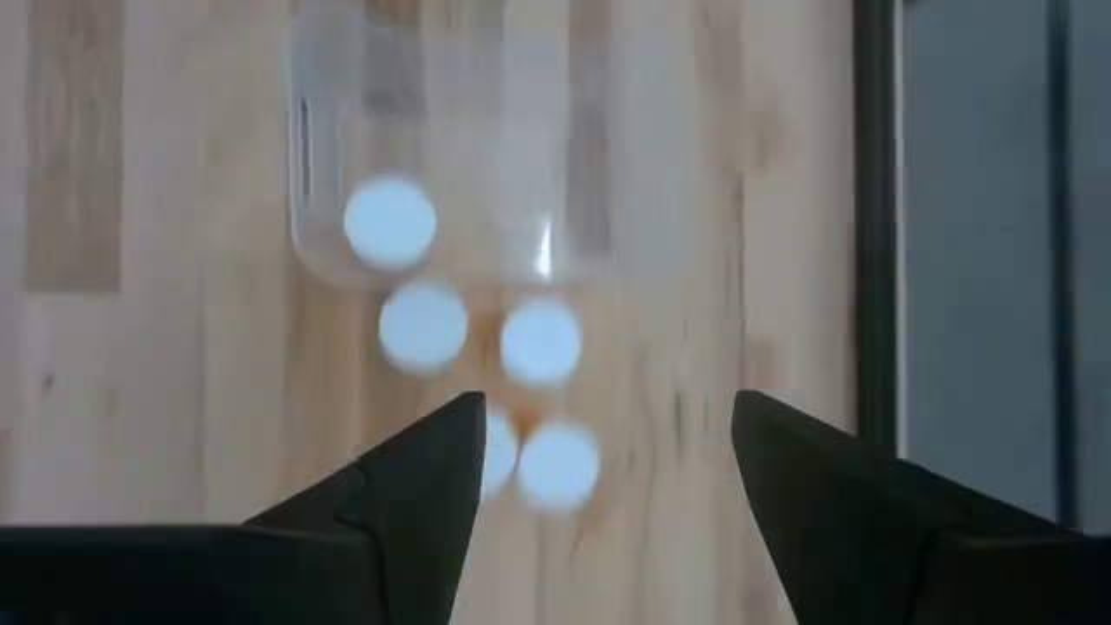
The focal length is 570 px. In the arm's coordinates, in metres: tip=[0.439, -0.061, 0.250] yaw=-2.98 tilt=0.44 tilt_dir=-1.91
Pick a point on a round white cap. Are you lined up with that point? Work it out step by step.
Round white cap: at (391, 214)
Spot straight below the gripper: (484, 354)
Error right in the picture ≈ -0.054 m
Error up in the picture ≈ 0.074 m
Picture right, in the arm's axes = (cos(yaw), sin(yaw)) = (cos(-2.98), sin(-2.98)) = (-0.987, -0.161)
Picture up, in the arm's axes = (-sin(yaw), cos(yaw)) = (0.161, -0.987)
Move = error right × picture right + error up × picture up = -0.054 × (-0.987, -0.161) + 0.074 × (0.161, -0.987) = (0.065, -0.064) m
Target = tip + move = (0.439, -0.061) + (0.065, -0.064) = (0.504, -0.125) m
Distance to move = √(0.065² + (-0.064)²) = 0.091 m
Lined up (within 0.02 m)? 0.091 ≥ 0.02, so no
